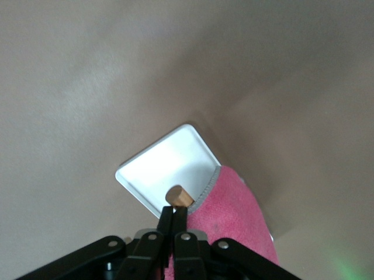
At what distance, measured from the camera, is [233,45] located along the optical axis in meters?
0.216

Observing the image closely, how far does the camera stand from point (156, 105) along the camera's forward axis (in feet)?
0.763

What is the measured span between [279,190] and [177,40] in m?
0.232

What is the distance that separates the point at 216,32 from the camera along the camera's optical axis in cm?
20.9

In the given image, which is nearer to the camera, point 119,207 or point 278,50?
point 278,50

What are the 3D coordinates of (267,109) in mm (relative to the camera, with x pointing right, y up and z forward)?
(87, 37, 250)

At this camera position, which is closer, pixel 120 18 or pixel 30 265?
pixel 120 18

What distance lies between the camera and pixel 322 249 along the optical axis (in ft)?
1.262

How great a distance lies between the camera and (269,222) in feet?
1.098

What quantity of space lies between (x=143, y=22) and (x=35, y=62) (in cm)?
10.3

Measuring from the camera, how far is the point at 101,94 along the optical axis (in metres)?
0.221

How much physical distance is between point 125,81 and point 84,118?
0.058 meters

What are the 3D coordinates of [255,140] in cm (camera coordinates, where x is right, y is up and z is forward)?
(7.9, 0.3, 26.6)

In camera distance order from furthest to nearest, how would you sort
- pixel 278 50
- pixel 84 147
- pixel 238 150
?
pixel 238 150 > pixel 84 147 > pixel 278 50

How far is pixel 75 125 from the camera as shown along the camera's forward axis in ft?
0.761

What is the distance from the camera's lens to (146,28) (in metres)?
0.200

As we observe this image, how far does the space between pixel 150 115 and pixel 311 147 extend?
202 millimetres
